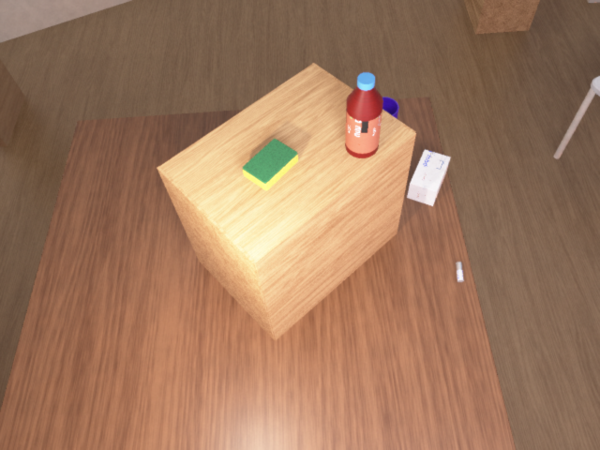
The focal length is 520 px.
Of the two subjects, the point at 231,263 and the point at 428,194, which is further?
the point at 428,194

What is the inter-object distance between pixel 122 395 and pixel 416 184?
2.891 feet

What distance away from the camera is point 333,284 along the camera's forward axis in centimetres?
126.3

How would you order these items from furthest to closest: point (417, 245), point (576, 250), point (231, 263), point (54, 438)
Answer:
point (576, 250)
point (417, 245)
point (54, 438)
point (231, 263)

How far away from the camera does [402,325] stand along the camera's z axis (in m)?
1.227

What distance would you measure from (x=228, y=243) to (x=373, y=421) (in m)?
0.507

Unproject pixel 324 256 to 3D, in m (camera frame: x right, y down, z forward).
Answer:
(0.053, 0.067, 1.112)

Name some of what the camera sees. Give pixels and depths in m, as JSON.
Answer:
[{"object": "sponge", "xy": [270, 164], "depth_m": 0.989}, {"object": "bottle", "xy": [363, 118], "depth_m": 0.927}, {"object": "box", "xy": [428, 177], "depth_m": 1.375}]

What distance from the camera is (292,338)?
122.5 cm

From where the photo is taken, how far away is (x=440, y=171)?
1.384 meters

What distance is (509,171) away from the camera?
8.086 ft

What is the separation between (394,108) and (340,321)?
0.674 metres

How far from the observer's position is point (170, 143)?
62.23 inches

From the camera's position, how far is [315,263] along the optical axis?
110.1 cm

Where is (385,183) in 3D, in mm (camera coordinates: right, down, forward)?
(181, -88, 1097)

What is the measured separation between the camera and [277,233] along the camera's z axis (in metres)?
0.935

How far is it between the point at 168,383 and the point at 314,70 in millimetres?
780

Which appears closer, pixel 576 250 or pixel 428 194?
pixel 428 194
